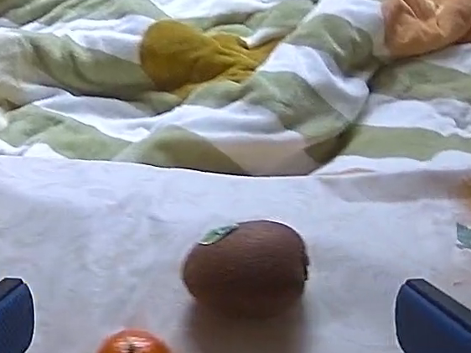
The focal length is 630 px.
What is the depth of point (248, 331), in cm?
30.3
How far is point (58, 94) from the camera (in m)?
0.79
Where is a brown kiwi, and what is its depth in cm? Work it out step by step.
Pixel: (251, 268)
Edge pixels: (183, 269), (307, 269)
Span in the image = 307 - 183 = 124 px
Actual span: about 6.2 cm
Depth = focal length * actual span / span in the image = 630 * 6.2 / 124 = 31.5 cm
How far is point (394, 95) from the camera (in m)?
0.75
